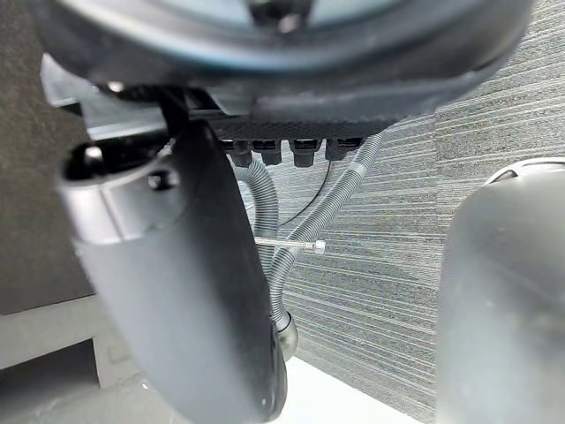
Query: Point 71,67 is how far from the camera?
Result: roughly 0.04 metres
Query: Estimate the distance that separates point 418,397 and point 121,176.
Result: roughly 0.89 metres
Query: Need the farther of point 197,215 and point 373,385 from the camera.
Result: point 373,385
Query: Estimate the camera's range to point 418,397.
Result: roughly 0.69 metres
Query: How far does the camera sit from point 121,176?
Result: roughly 0.04 metres
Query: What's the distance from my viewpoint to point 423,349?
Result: roughly 0.67 metres
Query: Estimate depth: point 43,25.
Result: roughly 0.04 metres
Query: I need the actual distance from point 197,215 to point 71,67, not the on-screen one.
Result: roughly 0.03 metres
